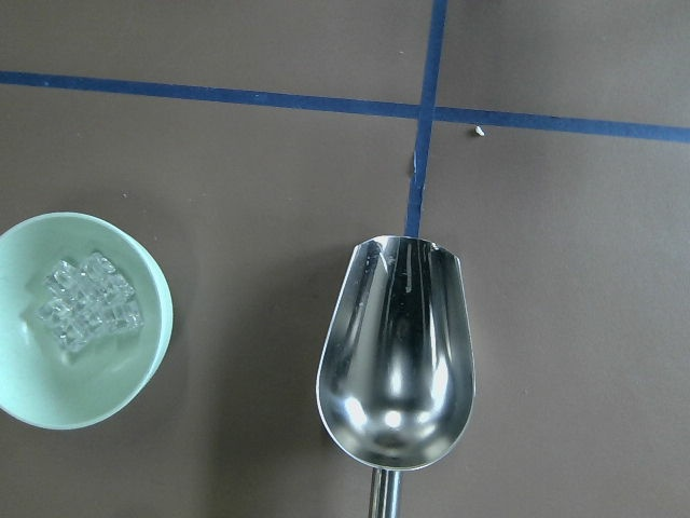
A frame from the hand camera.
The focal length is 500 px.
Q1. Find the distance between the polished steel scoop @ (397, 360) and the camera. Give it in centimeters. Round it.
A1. That's 32 cm.

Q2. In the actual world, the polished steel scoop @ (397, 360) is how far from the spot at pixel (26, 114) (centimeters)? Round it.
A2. About 33 cm, straight-line.

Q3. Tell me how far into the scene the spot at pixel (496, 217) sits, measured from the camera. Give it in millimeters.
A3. Approximately 349 mm.

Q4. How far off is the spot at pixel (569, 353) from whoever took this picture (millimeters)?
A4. Somewhere near 342 mm.

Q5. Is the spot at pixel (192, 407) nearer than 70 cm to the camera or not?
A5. Yep.

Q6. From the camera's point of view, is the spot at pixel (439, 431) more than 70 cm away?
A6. Nope.

